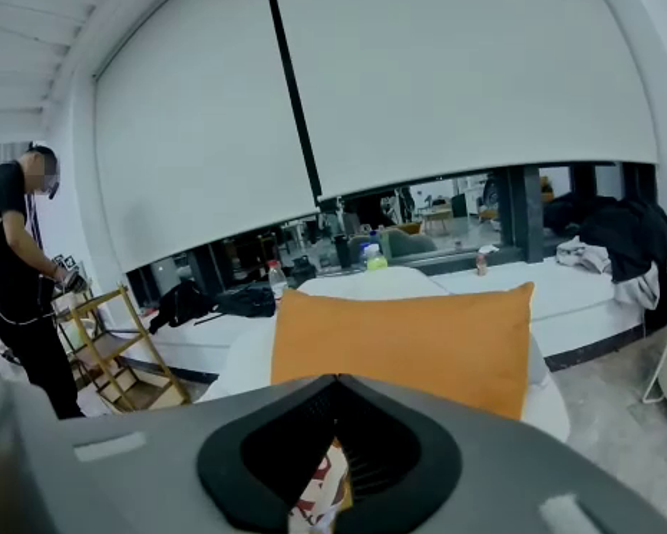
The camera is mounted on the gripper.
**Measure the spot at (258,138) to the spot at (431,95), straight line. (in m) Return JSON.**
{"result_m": 0.666}

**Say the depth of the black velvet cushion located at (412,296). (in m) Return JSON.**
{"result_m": null}

